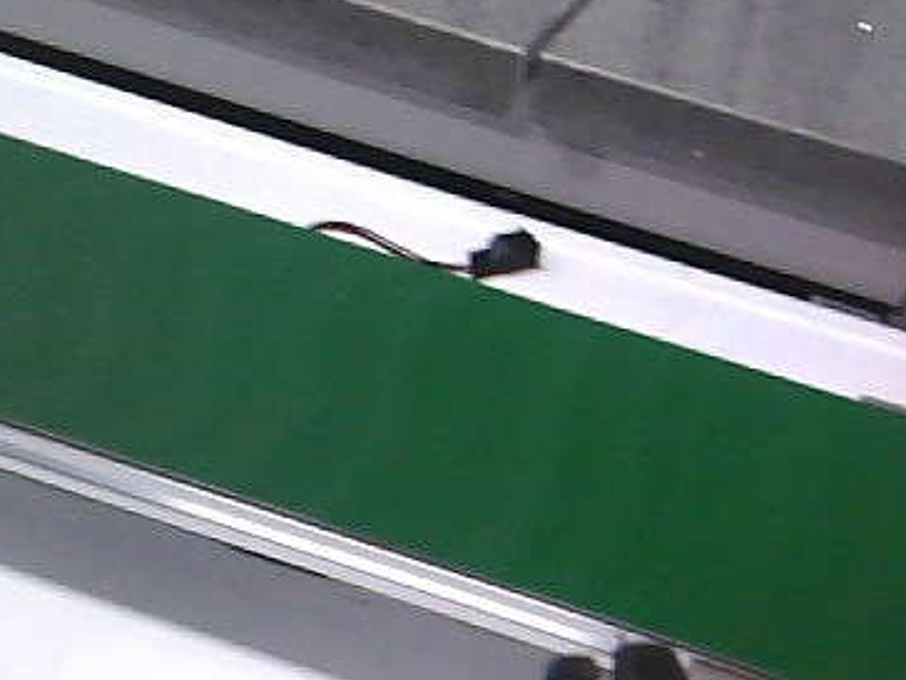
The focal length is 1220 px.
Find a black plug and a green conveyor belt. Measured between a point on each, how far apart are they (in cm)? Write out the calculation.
Black plug: pixel (513, 252), depth ≈ 63.0 cm
Green conveyor belt: pixel (790, 529), depth ≈ 42.0 cm
Offset across the image ≈ 16.4 cm
Depth offset = 63.0 − 42.0 = 21.0 cm
Total distance = √(offset across the image² + depth offset²) = √(16.4² + 21.0²) = 26.6 cm
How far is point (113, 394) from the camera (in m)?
0.413
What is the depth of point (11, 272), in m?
0.452
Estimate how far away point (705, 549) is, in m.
0.406
